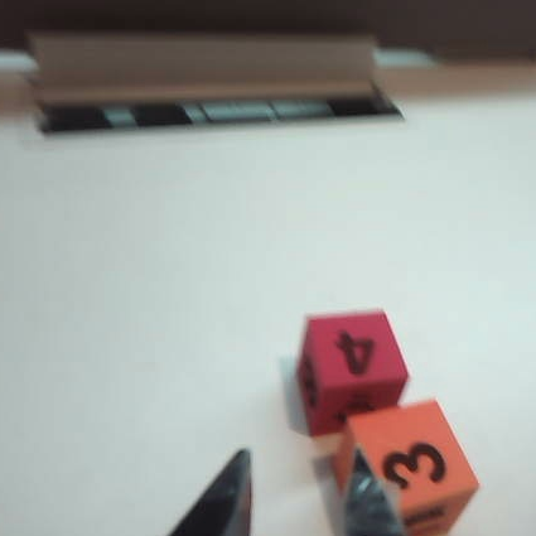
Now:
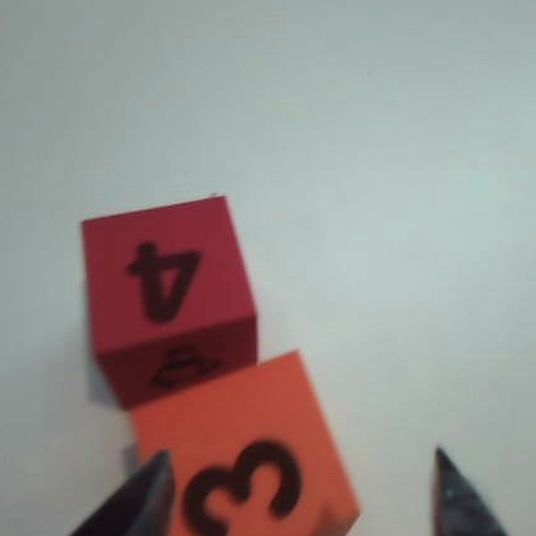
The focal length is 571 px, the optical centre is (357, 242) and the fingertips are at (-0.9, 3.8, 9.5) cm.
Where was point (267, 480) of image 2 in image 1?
[426, 462]
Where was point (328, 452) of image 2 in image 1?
[458, 452]
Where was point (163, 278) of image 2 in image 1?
[356, 351]
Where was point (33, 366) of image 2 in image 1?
[252, 404]
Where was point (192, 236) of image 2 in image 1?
[368, 331]
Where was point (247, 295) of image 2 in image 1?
[403, 365]
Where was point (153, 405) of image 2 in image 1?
[358, 416]
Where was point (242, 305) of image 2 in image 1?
[401, 370]
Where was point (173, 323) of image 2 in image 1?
[364, 376]
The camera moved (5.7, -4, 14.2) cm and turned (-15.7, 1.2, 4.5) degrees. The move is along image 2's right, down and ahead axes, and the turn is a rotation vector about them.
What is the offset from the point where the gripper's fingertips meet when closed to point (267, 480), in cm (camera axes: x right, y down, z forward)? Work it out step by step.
Same point in image 1: (426, 462)
Lens distortion: small
Without the rotation = (426, 462) rotated by (15.7, -1.2, -4.5) degrees = (420, 290)
Shift in y = 290 − 480 = -190 px
Pixels from centre = 290 − 242 = 48 px
Depth = (focal length × move down − pixels from centre × move ahead) ÷ shift = (571 × (-4) − 48 × 14.2) ÷ (-190) = (-2284 − 681.6) ÷ (-190) = -2965.6 ÷ (-190) = 15.6 cm
Right of the camera = (x − centre x) × depth ÷ focal length = (267 − 357) × 15.6 ÷ 571 = -2.5 cm
Down from the camera = (y − centre y) × depth ÷ focal length = (480 − 242) × 15.6 ÷ 571 = 6.5 cm
Offset = (right, down, depth) − fingertips = (-2.5, 6.5, 15.6) − (-0.9, 3.8, 9.5) = (-1.6, 2.7, 6.1) cm
Between the fingers? no
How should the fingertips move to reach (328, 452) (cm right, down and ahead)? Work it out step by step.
Same point in image 1: (458, 452)
Lens distortion: small
Without the rotation = (458, 452) rotated by (15.7, -1.2, -4.5) degrees = (450, 279)
Shift in y = 279 − 452 = -173 px
Pixels from centre = 279 − 242 = 37 px
Depth = (focal length × move down − pixels from centre × move ahead) ÷ shift = (571 × (-4) − 37 × 14.2) ÷ (-173) = (-2284 − 525.4) ÷ (-173) = -2809.4 ÷ (-173) = 16.2 cm
Right of the camera = (x − centre x) × depth ÷ focal length = (328 − 357) × 16.2 ÷ 571 = -0.8 cm
Down from the camera = (y − centre y) × depth ÷ focal length = (452 − 242) × 16.2 ÷ 571 = 6.0 cm
Offset = (right, down, depth) − fingertips = (-0.8, 6.0, 16.2) − (-0.9, 3.8, 9.5) = (0.1, 2.2, 6.7) cm
Between the fingers? no
